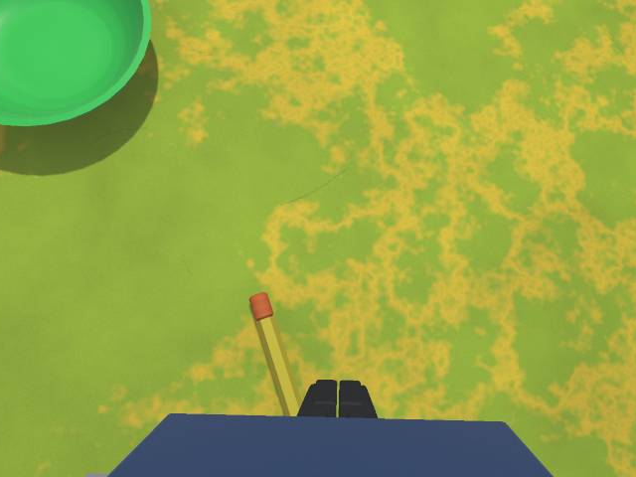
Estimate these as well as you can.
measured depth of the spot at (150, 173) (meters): 0.210
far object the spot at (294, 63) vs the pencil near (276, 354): spot at (294, 63)
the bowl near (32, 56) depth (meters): 0.212
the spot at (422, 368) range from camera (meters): 0.201
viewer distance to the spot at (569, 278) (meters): 0.214
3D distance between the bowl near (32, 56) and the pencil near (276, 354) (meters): 0.171
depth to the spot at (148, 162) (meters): 0.211
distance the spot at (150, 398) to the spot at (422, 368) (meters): 0.115
